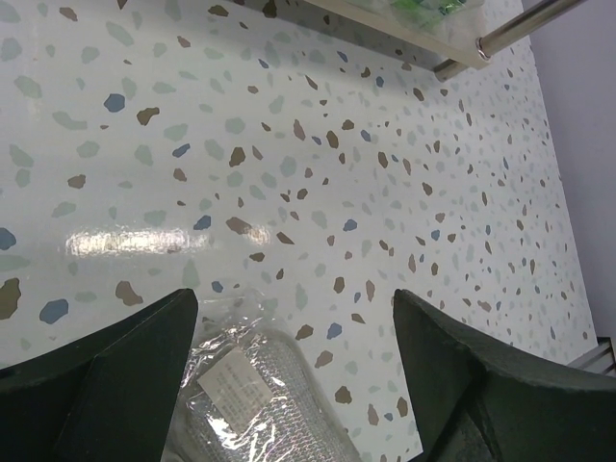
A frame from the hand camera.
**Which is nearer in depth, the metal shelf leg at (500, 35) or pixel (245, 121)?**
Pixel (245, 121).

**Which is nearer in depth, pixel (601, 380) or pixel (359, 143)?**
Pixel (601, 380).

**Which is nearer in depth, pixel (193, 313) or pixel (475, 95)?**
Pixel (193, 313).

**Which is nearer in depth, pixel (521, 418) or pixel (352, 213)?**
Pixel (521, 418).

